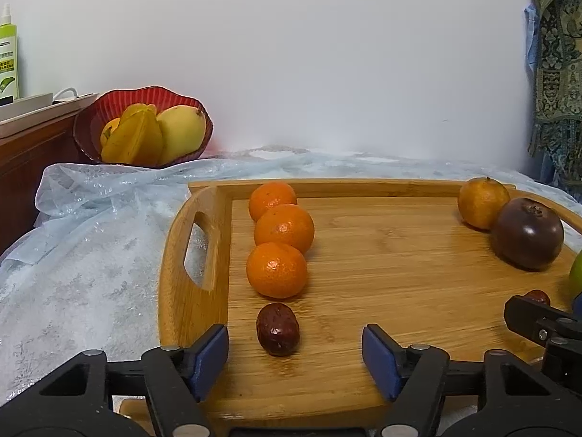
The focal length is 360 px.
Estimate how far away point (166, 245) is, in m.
0.205
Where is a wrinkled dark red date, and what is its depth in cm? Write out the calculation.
Position in the image: (276, 329)
Edge pixels: (278, 302), (278, 357)
Apparent size = 357 − 302 = 55 px
True size ≈ 2.8 cm
Distance from the camera = focal length × true size ÷ apparent size = 360 × 2.8 ÷ 55 = 18.3 cm
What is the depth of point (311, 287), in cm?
22.8
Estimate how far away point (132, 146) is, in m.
0.413
